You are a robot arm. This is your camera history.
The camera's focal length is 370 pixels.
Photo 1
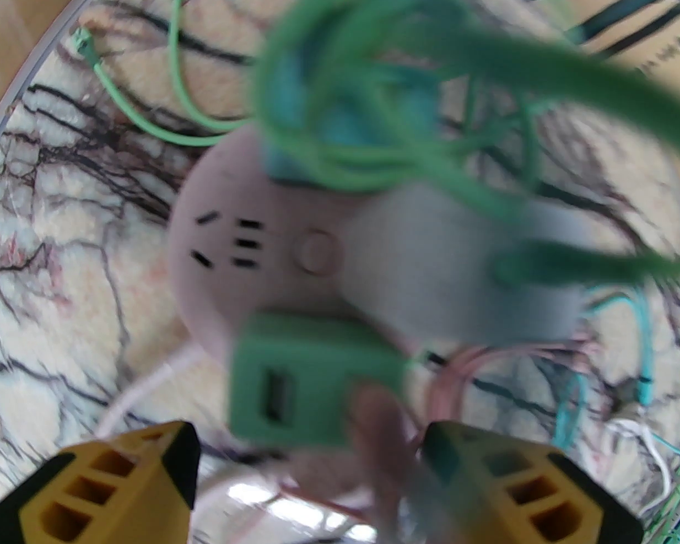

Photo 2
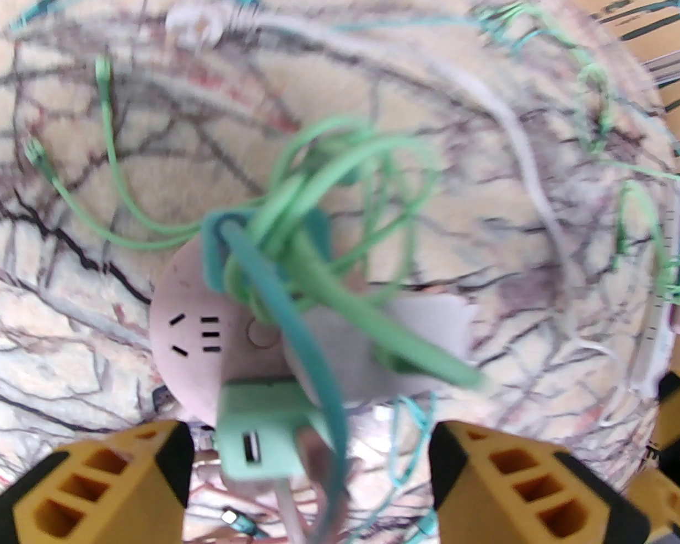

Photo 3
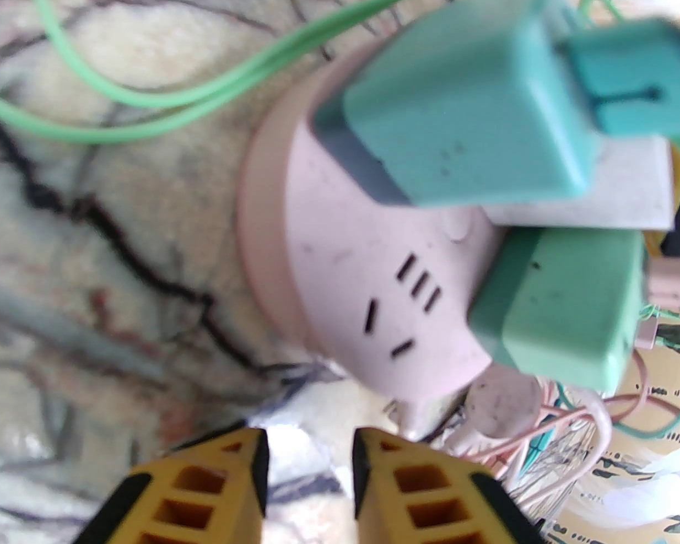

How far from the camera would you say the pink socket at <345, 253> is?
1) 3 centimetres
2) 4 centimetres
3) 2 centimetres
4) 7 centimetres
4
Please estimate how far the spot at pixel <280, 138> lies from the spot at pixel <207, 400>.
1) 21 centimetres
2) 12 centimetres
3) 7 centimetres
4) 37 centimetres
3
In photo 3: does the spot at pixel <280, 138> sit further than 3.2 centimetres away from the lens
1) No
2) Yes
2
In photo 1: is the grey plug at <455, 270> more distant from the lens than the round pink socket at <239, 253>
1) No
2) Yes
1
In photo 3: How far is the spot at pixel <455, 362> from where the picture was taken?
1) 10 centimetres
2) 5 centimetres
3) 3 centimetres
1
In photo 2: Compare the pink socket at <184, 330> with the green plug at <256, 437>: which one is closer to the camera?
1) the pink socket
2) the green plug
2
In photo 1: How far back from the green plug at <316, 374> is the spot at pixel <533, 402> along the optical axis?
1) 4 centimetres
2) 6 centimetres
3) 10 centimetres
3
